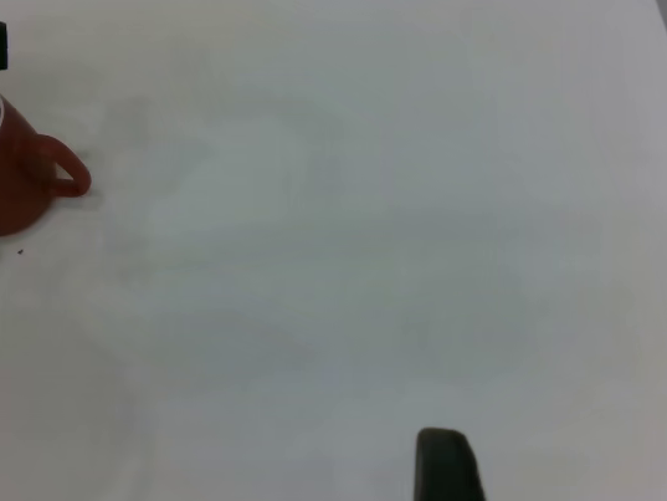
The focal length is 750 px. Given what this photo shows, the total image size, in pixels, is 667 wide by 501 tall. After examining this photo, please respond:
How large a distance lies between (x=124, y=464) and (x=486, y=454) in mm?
233

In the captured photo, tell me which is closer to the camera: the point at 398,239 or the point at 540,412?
the point at 540,412

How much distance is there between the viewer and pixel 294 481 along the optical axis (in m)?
0.476

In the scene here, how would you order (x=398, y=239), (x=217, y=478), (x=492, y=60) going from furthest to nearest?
(x=492, y=60)
(x=398, y=239)
(x=217, y=478)

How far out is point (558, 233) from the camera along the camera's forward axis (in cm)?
55.6

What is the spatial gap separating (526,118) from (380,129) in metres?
0.115

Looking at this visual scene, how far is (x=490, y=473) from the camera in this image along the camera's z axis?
47.2 centimetres

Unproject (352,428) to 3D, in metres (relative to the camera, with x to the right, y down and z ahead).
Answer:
(0.012, 0.116, 0.492)

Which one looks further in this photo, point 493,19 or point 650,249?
point 493,19

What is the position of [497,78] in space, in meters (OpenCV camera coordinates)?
(0.134, -0.141, 0.635)

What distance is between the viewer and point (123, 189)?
60.5 centimetres

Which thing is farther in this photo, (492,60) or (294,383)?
(492,60)

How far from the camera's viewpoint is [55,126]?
25.35 inches

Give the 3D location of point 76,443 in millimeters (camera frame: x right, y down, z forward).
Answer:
(-172, 129, 499)

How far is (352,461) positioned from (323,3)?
419 millimetres

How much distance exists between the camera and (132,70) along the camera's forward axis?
67.1 centimetres

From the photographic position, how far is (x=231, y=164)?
61.0 centimetres

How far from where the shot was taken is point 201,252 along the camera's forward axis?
22.41 inches

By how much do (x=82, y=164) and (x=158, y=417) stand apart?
0.685 ft

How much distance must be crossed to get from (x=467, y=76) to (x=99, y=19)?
1.122 feet

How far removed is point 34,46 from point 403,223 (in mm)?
387

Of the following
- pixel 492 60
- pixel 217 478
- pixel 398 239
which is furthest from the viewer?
pixel 492 60

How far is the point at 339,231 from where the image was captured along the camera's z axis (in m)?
0.570
